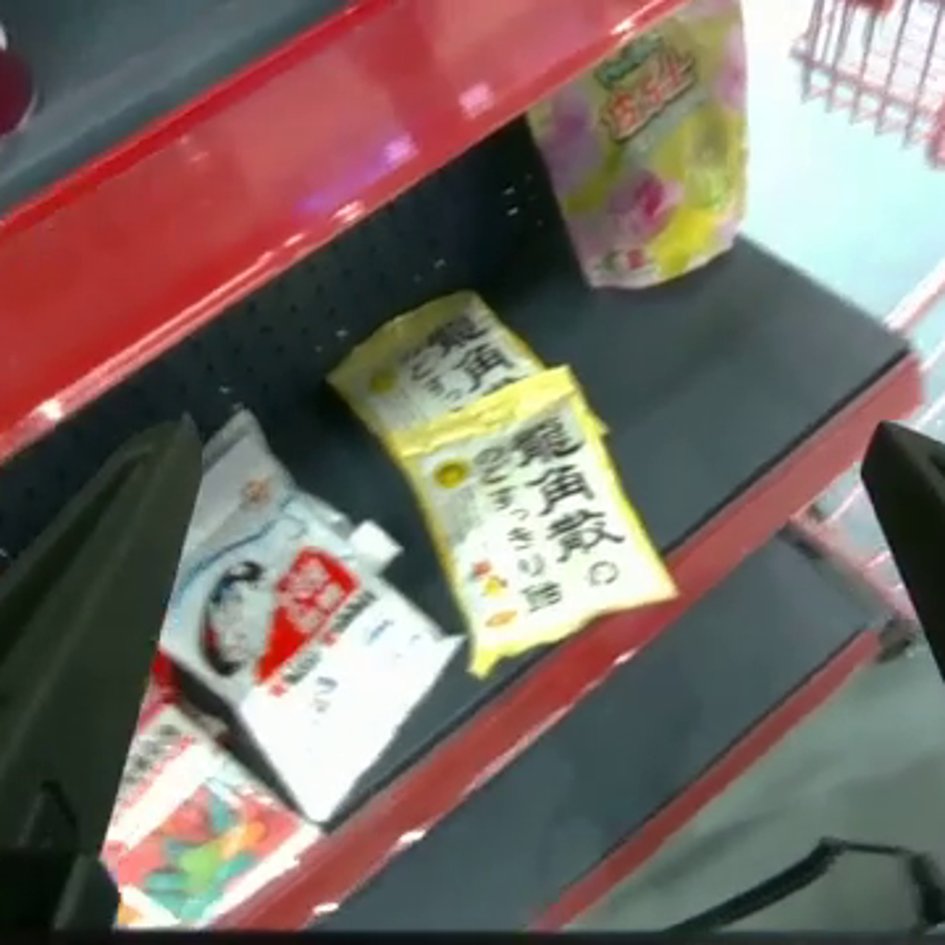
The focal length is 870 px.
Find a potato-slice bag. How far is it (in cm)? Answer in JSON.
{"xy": [547, 552], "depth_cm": 54.9}
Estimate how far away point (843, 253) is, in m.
1.260
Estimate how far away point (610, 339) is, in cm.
65.7
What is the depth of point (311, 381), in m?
0.677
